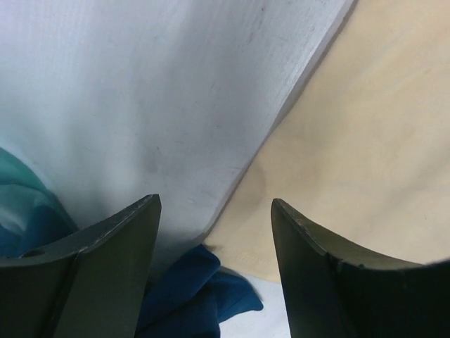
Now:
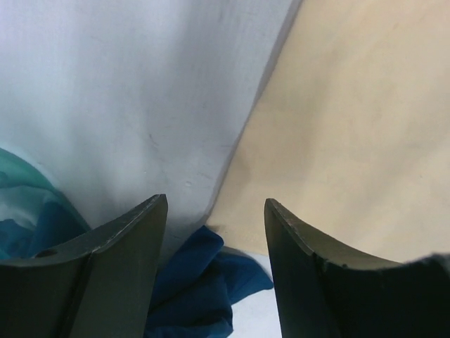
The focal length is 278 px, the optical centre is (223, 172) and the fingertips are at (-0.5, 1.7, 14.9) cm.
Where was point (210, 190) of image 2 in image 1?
[212, 209]
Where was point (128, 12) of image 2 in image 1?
[152, 19]
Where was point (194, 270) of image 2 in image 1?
[187, 291]
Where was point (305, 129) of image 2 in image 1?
[319, 160]
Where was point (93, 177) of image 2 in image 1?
[91, 183]
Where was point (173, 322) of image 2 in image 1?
out of view
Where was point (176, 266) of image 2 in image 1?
[169, 285]
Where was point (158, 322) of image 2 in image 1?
out of view
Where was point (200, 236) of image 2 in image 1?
[195, 254]
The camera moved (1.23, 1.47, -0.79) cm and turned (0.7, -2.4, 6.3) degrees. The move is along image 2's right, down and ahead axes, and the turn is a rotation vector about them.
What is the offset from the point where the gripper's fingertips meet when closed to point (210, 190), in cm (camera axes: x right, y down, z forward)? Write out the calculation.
Match in image 1: (212, 209)
Lens distortion: small
With the camera's turn undone = (212, 209) rotated by (-0.7, 2.4, -6.3) degrees = (228, 213)
Shift in y = 213 - 190 = 23 px
Pixels from centre = 213 - 172 = 41 px
Depth = (focal length * move down - pixels from centre * move ahead) / shift = (278 * 1.47 - 41 * (-0.79)) / 23 = (408.66 - (-32.39)) / 23 = 441.05 / 23 = 19.2 cm
Right of the camera = (x - centre x) * depth / focal length = (210 - 223) * 19.2 / 278 = -0.9 cm
Down from the camera = (y - centre y) * depth / focal length = (190 - 172) * 19.2 / 278 = 1.2 cm
Offset = (right, down, depth) - fingertips = (-0.9, 1.2, 19.2) - (-0.5, 1.7, 14.9) = (-0.4, -0.5, 4.3) cm
Between the fingers? no
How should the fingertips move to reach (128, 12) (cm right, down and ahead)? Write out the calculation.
Match in image 1: (152, 19)
Lens distortion: small
With the camera's turn undone = (152, 19) rotated by (-0.7, 2.4, -6.3) degrees = (149, 33)
Shift in x = 149 - 128 = 21 px
Pixels from centre = 149 - 223 = -74 px
Depth = (focal length * move right - pixels from centre * move ahead) / shift = (278 * 1.23 - (-74) * (-0.79)) / 21 = (341.94 - 58.46) / 21 = 283.48 / 21 = 13.5 cm
Right of the camera ~ -4.7 cm
Down from the camera ~ -7.9 cm
Offset = (right, down, depth) - fingertips = (-4.7, -7.9, 13.5) - (-0.5, 1.7, 14.9) = (-4.2, -9.6, -1.4) cm
Between the fingers? no
